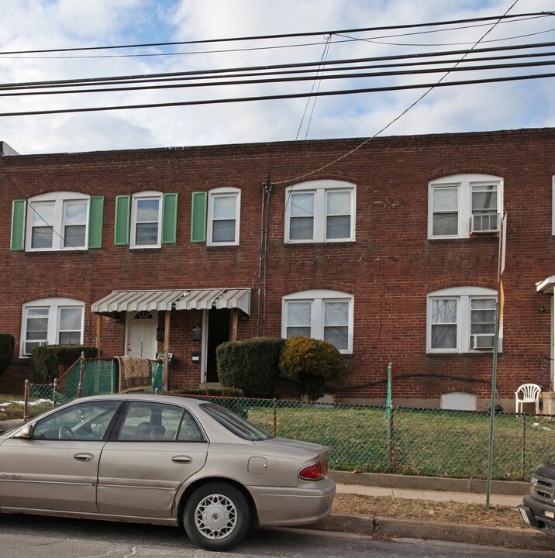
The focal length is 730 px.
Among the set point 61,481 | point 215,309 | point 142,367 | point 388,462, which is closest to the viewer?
point 61,481

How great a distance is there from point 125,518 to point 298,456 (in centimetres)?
181

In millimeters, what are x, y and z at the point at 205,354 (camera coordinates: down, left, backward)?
(2026, 1922, -19625)

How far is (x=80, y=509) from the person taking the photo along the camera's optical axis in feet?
23.6

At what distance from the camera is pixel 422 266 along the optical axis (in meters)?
18.6

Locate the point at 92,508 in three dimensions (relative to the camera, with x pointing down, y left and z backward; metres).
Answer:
(2.24, 1.81, -7.16)

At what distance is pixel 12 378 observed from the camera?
2016 cm

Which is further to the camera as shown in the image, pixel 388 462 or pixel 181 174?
pixel 181 174

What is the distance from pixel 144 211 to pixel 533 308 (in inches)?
416

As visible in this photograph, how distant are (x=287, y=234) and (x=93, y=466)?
1279cm

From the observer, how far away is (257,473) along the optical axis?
23.0 ft

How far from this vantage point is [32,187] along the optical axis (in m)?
20.8

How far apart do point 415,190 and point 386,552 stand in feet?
41.8

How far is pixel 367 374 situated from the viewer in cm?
1855

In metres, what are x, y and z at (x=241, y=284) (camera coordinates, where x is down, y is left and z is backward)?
(0.13, 0.95, -19.36)

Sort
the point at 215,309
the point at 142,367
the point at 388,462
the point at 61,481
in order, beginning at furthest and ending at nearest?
1. the point at 215,309
2. the point at 142,367
3. the point at 388,462
4. the point at 61,481

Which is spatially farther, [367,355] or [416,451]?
[367,355]

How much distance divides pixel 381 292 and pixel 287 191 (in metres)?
3.68

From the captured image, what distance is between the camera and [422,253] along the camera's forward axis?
61.1 feet

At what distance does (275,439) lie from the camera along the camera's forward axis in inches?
310

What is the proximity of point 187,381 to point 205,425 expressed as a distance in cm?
1236

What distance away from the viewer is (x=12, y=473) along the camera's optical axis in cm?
732
